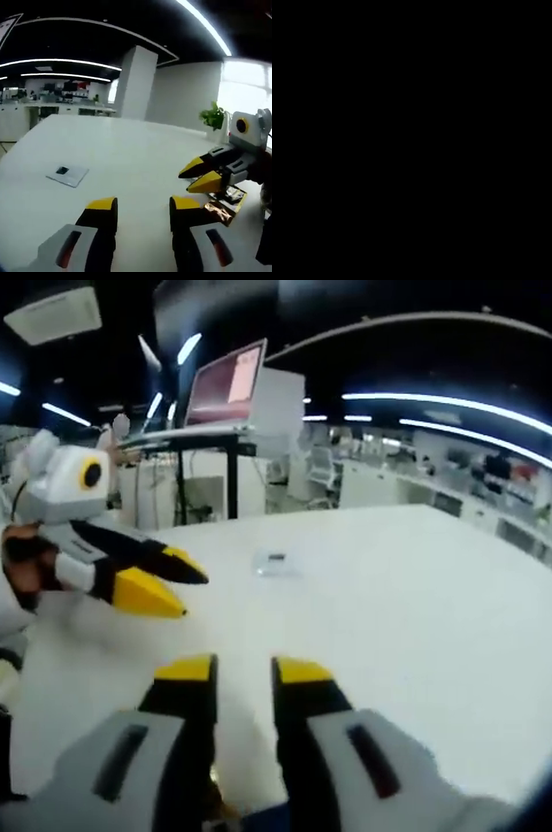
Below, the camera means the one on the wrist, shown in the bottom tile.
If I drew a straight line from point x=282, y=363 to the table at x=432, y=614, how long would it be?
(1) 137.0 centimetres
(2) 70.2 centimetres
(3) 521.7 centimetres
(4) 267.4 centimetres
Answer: 3
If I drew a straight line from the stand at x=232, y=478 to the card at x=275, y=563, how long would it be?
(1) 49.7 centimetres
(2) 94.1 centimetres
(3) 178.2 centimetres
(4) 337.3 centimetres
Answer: 1
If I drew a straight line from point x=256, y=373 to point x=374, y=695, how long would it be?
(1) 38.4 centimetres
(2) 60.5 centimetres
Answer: 2
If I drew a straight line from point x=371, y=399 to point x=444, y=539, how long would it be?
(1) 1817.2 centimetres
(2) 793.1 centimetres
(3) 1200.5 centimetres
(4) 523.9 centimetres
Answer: 4
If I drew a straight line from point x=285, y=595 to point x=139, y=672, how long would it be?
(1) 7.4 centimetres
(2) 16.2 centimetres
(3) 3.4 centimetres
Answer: 2
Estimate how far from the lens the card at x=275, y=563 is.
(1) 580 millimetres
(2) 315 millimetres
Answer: 2
